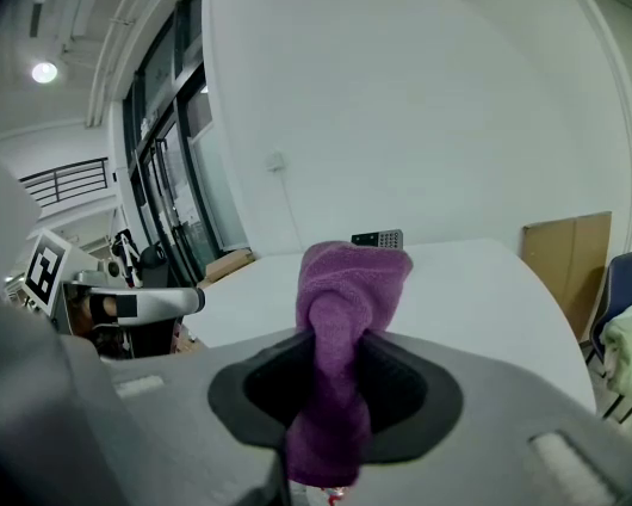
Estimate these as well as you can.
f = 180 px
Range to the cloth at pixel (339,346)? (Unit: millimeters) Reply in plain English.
The distance between the lens and the cloth at pixel (339,346) is 96 millimeters.
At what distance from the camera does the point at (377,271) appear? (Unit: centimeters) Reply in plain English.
From the viewpoint of this photo, the point at (377,271) is 10.7 centimeters away.
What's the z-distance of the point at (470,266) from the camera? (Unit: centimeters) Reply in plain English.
From the lens, the point at (470,266) is about 37.1 centimeters away.
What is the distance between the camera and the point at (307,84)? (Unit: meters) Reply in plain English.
The point at (307,84) has a depth from the camera of 0.653 meters.
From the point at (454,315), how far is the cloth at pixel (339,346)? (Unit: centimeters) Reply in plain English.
In the real scene, the point at (454,315) and the cloth at pixel (339,346) are separated by 29.4 centimeters, point to point.
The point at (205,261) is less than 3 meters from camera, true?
Yes
